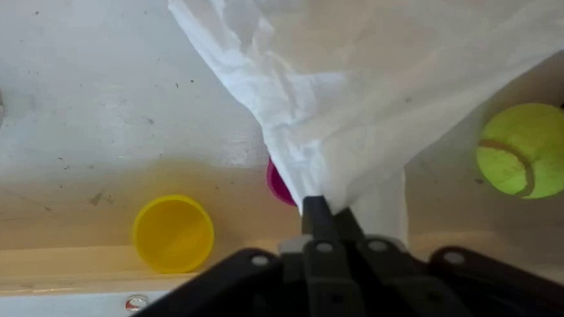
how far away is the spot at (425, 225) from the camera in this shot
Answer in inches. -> about 16.4 inches
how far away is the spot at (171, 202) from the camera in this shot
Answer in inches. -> about 13.8 inches
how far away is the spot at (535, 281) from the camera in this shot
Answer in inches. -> about 4.3 inches
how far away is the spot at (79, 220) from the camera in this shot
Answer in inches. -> about 14.8 inches
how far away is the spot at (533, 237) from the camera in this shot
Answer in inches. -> about 16.6 inches
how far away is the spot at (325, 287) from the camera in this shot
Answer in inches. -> about 4.0 inches
